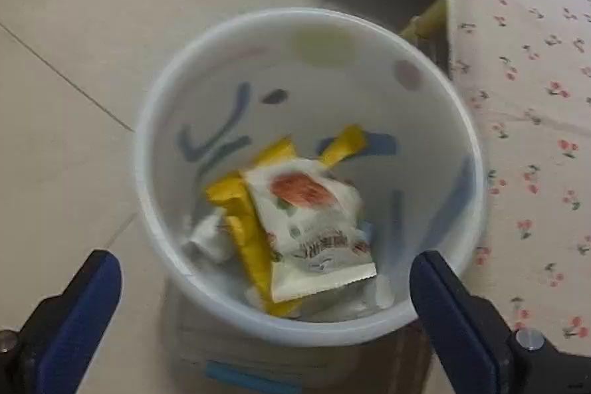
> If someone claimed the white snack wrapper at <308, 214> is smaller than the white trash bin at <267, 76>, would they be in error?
no
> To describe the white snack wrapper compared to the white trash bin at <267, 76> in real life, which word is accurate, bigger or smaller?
smaller
